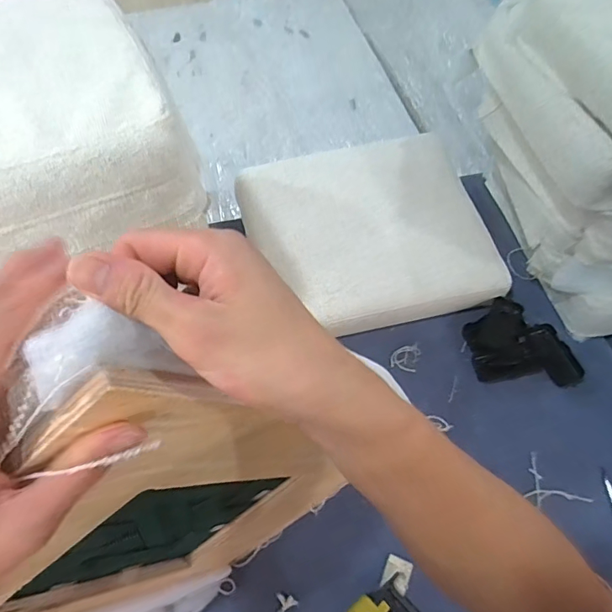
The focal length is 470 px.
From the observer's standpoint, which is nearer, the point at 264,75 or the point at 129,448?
the point at 129,448

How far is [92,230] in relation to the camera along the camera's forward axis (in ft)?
1.493

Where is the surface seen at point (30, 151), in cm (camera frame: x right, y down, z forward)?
(-24.0, -13.4, 41.0)

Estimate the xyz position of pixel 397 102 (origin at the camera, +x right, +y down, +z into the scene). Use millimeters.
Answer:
(282, -629, 1455)

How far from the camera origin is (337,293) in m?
0.843

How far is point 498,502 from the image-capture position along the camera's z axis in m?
0.279

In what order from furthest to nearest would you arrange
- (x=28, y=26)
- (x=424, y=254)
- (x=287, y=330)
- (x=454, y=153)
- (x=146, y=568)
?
(x=454, y=153) → (x=424, y=254) → (x=28, y=26) → (x=146, y=568) → (x=287, y=330)

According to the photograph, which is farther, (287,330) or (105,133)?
(105,133)

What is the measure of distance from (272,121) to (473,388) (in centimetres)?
99.1

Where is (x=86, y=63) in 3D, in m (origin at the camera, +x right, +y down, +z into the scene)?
(-0.233, -0.257, 0.499)

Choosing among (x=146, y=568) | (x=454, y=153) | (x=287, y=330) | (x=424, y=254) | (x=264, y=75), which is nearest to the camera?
(x=287, y=330)

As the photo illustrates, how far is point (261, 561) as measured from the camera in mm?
675

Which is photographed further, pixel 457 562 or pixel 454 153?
pixel 454 153

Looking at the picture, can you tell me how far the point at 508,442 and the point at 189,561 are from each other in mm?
513

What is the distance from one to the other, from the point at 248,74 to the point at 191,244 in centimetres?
147.9

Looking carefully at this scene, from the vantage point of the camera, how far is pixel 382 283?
84.1 centimetres

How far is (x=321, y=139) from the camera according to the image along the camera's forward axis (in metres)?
1.375

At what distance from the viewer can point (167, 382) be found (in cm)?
24.0

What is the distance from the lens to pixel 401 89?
1492 millimetres

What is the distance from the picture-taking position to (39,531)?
0.210m

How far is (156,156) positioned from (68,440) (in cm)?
30.3

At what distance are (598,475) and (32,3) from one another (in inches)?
41.08

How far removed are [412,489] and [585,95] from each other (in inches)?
27.18
